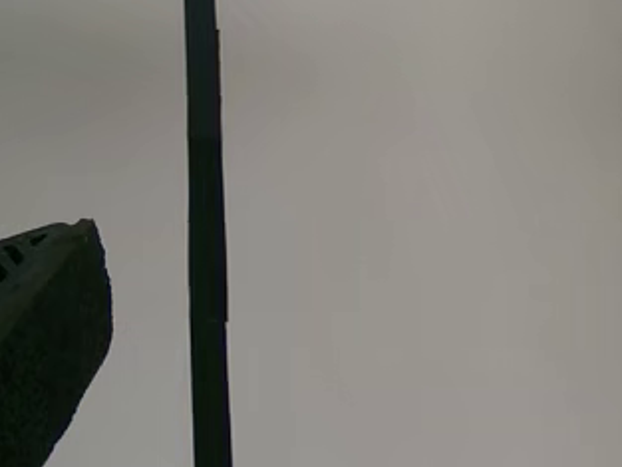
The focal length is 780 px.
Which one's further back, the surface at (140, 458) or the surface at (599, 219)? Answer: the surface at (599, 219)
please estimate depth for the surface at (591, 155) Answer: 19.6in
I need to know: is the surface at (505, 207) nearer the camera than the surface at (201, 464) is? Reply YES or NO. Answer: NO
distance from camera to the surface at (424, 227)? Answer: 18.2in
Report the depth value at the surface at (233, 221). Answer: 17.4in
